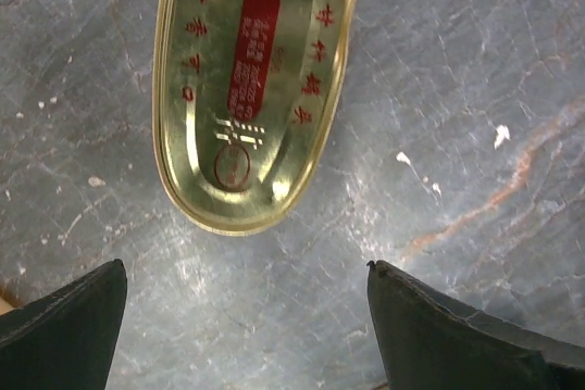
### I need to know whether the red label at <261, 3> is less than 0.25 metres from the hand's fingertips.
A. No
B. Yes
B

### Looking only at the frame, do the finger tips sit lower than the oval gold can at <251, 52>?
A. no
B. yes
B

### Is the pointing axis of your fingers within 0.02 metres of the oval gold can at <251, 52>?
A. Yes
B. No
B

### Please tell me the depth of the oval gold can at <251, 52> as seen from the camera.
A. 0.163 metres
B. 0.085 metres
A

